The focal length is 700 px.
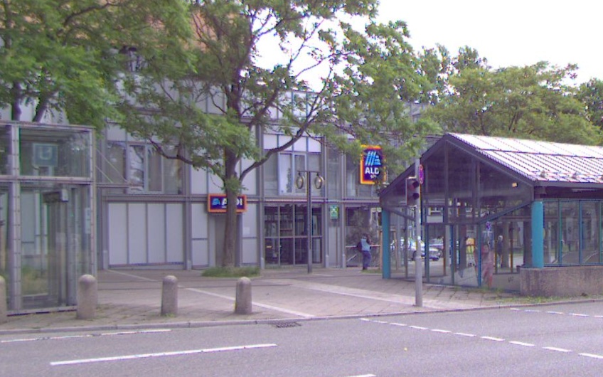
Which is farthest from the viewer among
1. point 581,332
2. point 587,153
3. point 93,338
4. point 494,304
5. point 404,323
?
point 587,153

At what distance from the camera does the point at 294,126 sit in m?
26.9

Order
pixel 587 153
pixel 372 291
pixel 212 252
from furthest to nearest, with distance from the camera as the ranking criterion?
1. pixel 212 252
2. pixel 587 153
3. pixel 372 291

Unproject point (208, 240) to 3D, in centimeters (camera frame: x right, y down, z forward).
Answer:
(-390, 217, 3092)

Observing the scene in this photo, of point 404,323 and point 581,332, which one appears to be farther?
point 404,323

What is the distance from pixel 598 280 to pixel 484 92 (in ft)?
44.9

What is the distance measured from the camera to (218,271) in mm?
25375

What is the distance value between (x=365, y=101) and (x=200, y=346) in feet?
57.5

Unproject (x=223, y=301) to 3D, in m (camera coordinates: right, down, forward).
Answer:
(-1.67, 2.39, 15.70)

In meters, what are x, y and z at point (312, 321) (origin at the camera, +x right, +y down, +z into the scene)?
(0.22, 2.33, 12.69)

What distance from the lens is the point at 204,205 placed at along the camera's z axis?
30954mm

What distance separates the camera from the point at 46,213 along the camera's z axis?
15467 millimetres

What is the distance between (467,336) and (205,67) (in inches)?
740

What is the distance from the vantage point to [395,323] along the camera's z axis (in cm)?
1211

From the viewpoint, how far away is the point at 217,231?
31.8 m

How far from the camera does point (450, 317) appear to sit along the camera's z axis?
12892 millimetres

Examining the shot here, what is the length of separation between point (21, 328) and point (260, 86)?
1600 cm

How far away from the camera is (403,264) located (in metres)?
24.5

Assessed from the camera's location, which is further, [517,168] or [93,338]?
[517,168]

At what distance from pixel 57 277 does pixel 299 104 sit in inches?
619

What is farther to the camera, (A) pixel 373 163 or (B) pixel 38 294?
(A) pixel 373 163

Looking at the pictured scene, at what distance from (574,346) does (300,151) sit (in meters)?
25.0

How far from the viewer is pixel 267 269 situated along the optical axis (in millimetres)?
26236
